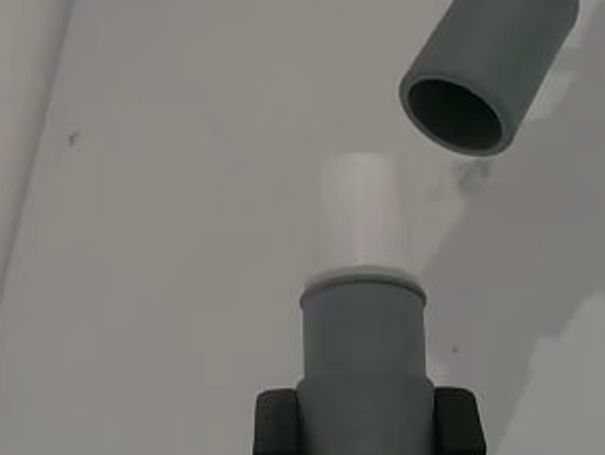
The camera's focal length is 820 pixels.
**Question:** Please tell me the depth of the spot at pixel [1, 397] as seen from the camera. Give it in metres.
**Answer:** Roughly 0.457 m

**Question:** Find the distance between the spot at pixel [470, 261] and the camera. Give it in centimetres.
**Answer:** Roughly 35.2 cm

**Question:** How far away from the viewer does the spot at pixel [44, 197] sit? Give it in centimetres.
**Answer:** Roughly 54.5 cm

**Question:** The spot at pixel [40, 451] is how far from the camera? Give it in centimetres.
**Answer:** Roughly 41.9 cm

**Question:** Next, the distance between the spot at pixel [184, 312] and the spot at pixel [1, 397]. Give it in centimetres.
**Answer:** Roughly 12.1 cm

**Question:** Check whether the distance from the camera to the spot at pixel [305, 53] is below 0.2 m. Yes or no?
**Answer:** No

